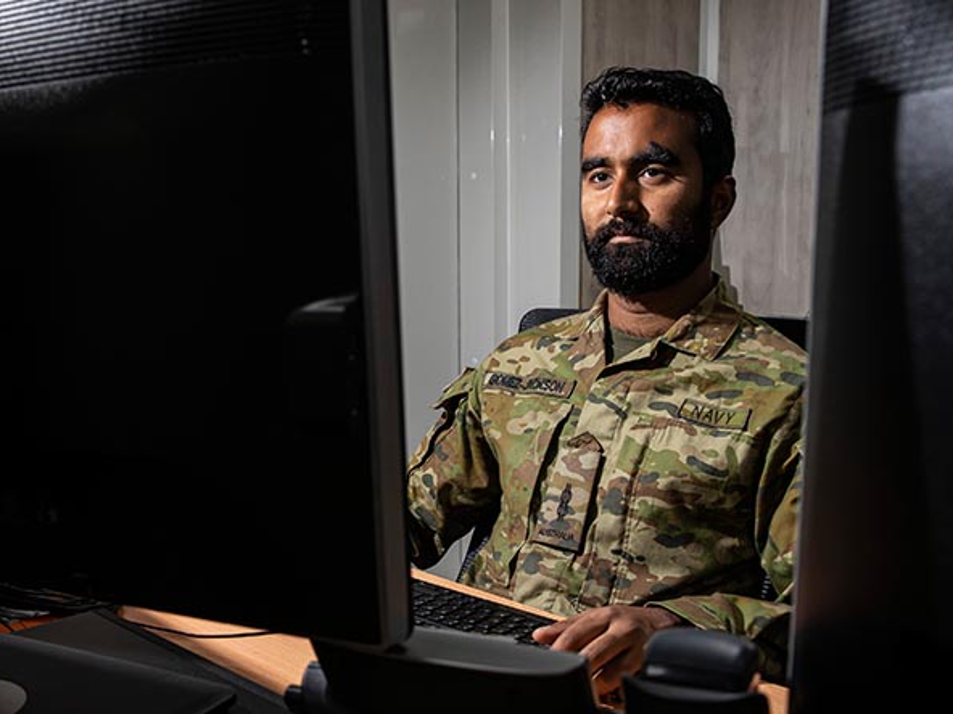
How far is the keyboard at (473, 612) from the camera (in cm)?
99.6
